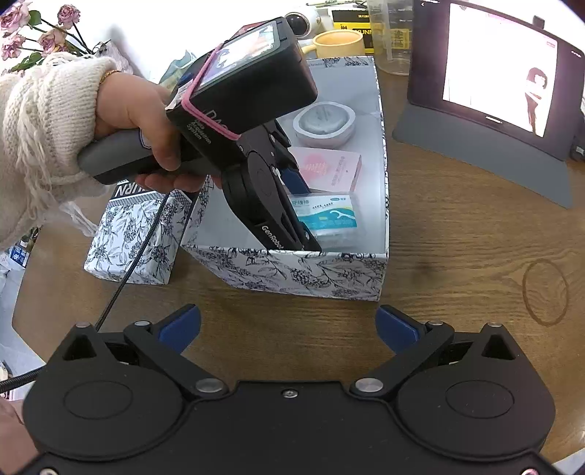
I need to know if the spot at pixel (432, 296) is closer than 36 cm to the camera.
Yes
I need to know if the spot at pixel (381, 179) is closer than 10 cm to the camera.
No
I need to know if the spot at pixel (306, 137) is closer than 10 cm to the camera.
No
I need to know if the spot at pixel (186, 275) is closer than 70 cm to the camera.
Yes
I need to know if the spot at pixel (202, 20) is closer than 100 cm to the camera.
Yes
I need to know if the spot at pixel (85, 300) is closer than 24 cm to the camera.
No
